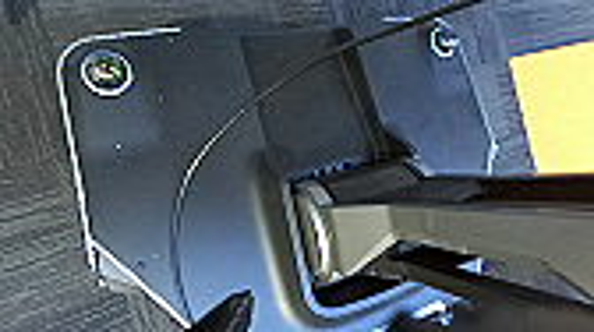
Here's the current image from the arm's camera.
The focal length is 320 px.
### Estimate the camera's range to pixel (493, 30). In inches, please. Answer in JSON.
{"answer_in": 40.3}

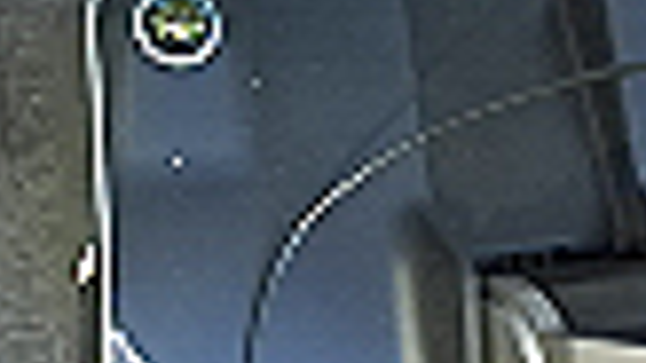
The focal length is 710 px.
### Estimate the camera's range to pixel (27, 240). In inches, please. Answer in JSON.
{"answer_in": 26.7}

